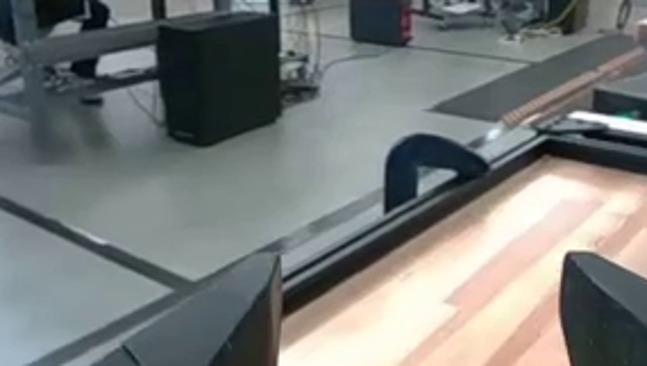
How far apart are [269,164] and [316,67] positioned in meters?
1.73

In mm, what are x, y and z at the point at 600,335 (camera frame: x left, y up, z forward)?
(-35, -19, 91)

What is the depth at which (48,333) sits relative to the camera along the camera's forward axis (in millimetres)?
2149

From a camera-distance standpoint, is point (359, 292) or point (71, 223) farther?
point (71, 223)

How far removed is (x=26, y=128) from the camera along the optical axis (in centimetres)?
403.9

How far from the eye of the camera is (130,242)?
8.871 ft

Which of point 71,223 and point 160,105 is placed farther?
point 160,105

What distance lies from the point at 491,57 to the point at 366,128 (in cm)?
171.4

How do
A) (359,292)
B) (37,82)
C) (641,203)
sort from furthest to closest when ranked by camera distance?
1. (37,82)
2. (641,203)
3. (359,292)

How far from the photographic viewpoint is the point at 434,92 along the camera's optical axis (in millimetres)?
4450

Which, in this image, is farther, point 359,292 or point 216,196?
point 216,196

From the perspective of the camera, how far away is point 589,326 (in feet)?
0.31

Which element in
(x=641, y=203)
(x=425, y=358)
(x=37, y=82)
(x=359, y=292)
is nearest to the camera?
(x=425, y=358)

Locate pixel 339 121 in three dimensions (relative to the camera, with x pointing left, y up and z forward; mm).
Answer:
(-92, 334, 3992)

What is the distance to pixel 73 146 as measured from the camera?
3735 mm

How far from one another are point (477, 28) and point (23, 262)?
4.49 metres

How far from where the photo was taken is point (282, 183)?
3202 millimetres

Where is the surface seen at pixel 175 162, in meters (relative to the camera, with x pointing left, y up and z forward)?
(0.684, 0.098, 3.483)

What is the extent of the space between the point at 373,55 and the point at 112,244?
10.222 feet

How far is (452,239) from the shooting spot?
0.59 metres

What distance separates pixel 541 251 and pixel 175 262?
2.10 meters

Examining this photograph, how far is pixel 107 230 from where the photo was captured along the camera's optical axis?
9.170ft

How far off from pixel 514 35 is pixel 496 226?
543.8 cm
